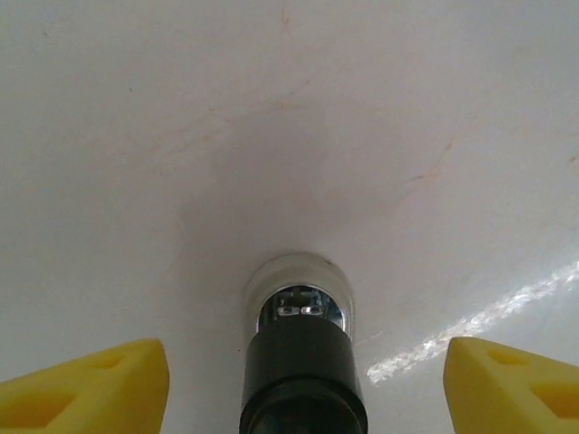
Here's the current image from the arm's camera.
Question: what depth is the spot at (x=440, y=238) at
Round it. Tell me briefly.
Answer: Approximately 15 centimeters.

Question: What's the depth to the spot at (x=229, y=407)? Round it. Tell me briefly.
Answer: That's 16 centimeters.

Question: Which object, the spot at (x=459, y=358) or the spot at (x=573, y=303), has more distance to the camera? Tell me briefly.
Answer: I think the spot at (x=573, y=303).

Question: The spot at (x=217, y=285) — depth? Round it. Tell me briefly.
Answer: Somewhere near 15 centimeters.

Question: The spot at (x=236, y=259) — depth? Round it. Tell me briefly.
Answer: The spot at (x=236, y=259) sits about 15 centimeters away.

Question: Estimate the camera's range to the spot at (x=367, y=64). Round it. Tell me briefly.
Answer: The camera is 13 centimeters from the spot at (x=367, y=64).

